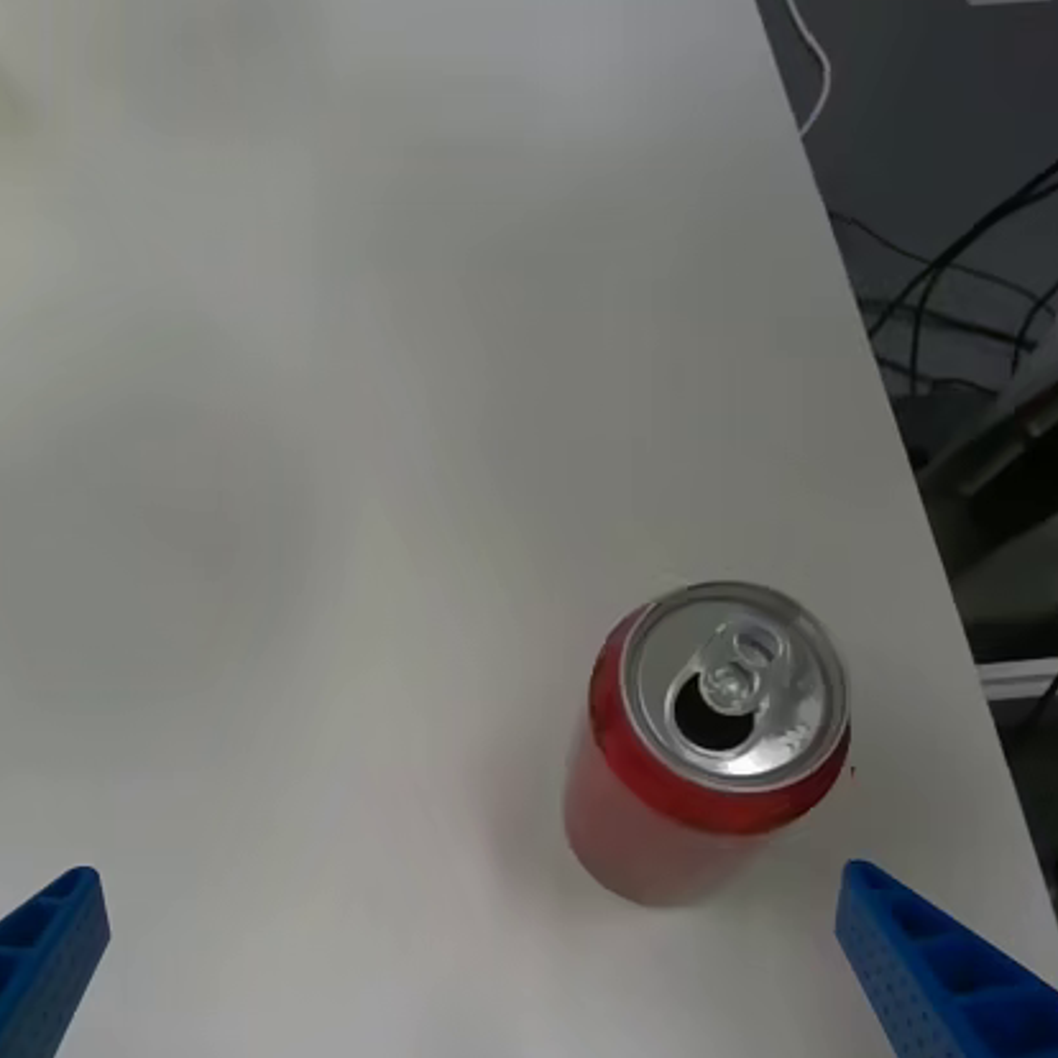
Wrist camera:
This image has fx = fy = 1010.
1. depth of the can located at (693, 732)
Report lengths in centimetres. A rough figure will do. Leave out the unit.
24
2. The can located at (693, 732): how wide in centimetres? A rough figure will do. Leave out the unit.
6
